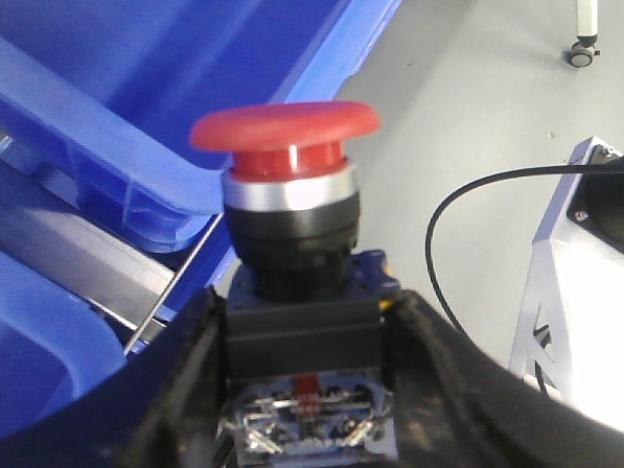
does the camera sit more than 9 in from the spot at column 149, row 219 yes
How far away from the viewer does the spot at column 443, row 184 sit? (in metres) 1.299 m
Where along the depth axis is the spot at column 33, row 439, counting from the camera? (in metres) 0.064 m
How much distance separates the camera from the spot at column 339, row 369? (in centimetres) 10.5 cm
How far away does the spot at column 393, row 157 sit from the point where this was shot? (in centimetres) 127.7 cm
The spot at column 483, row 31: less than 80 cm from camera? no
